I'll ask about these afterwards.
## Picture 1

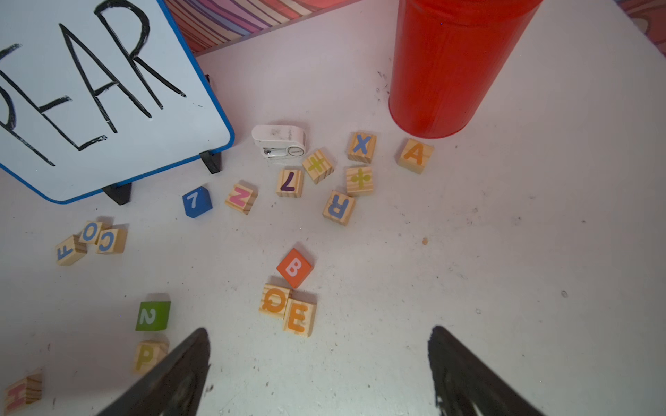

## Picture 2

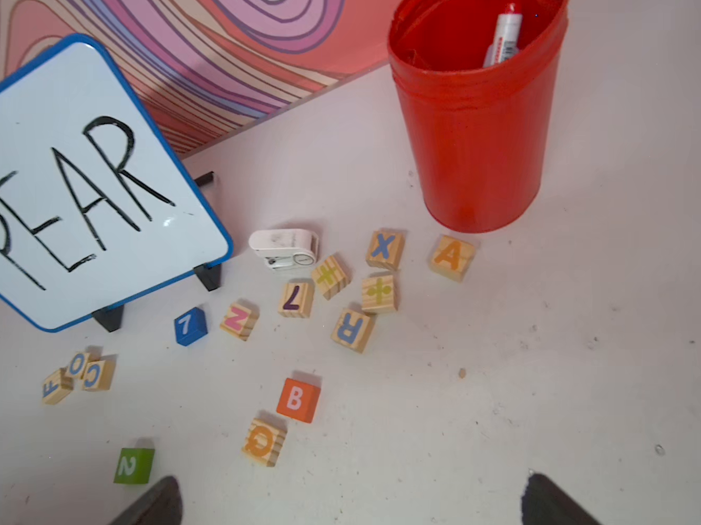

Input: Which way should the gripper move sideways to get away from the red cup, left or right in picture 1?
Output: left
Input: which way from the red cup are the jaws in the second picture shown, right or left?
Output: left
